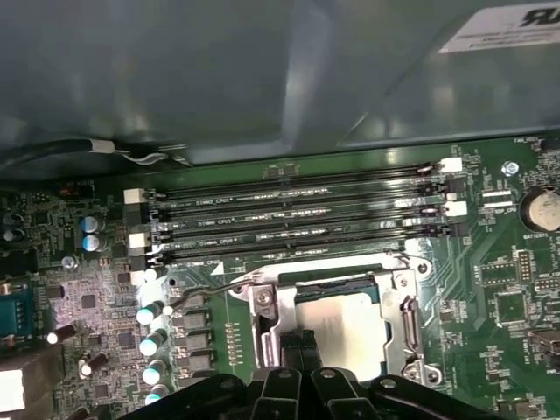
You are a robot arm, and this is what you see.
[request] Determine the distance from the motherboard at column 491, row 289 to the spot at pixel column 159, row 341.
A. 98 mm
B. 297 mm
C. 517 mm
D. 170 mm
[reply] D. 170 mm
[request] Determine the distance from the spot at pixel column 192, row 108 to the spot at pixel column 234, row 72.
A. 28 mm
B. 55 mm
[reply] A. 28 mm
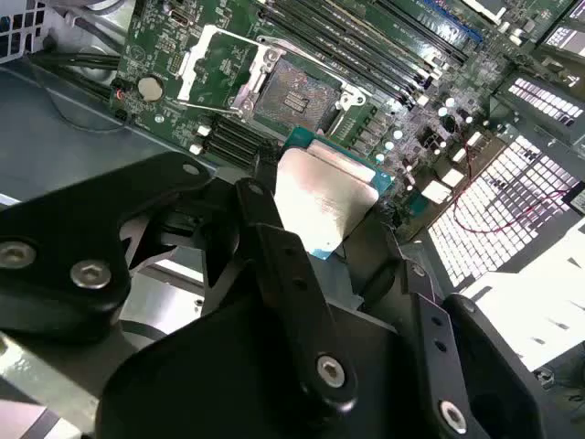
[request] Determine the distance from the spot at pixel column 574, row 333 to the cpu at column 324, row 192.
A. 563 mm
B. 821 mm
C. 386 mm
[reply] A. 563 mm
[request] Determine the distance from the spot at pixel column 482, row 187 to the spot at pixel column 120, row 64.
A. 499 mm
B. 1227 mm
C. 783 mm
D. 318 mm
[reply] D. 318 mm
